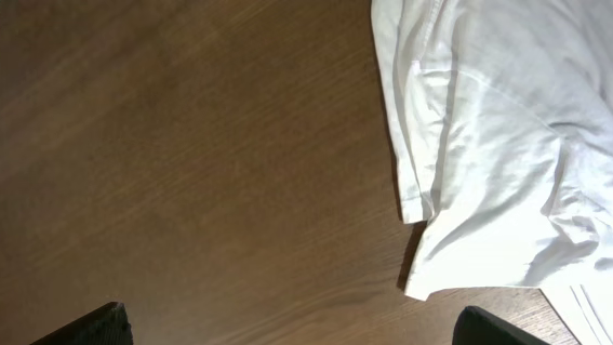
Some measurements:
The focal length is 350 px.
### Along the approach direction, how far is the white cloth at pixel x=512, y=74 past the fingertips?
22.7 centimeters

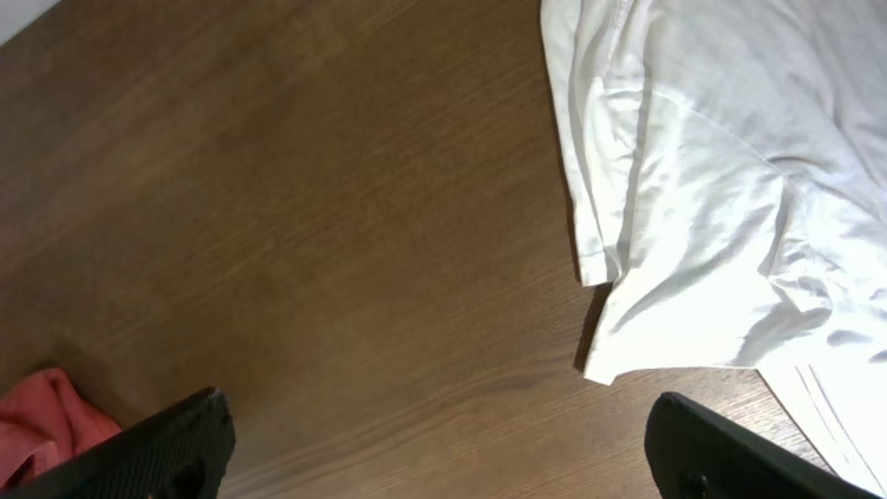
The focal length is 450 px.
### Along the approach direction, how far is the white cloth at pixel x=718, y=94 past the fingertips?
22.8 centimeters

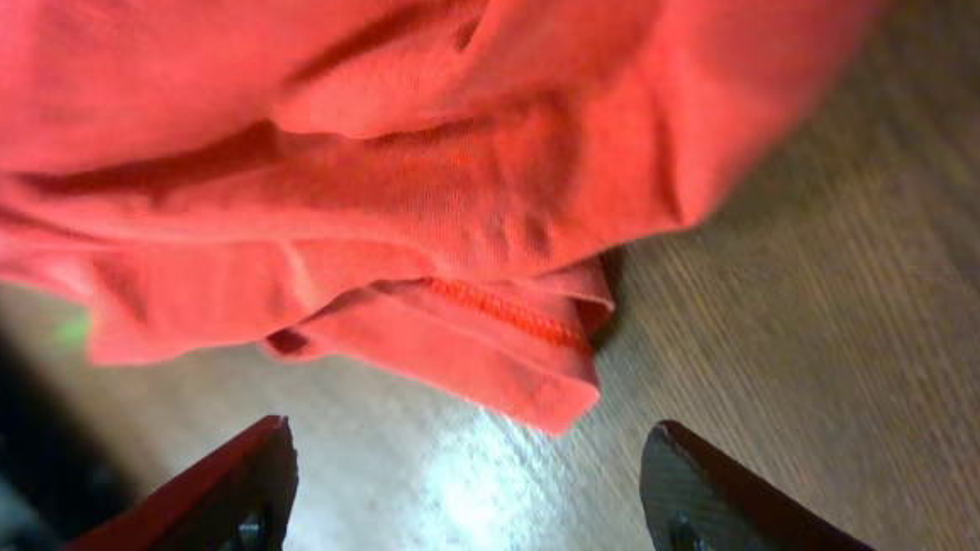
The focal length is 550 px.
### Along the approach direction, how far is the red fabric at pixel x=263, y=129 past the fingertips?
7.3 centimeters

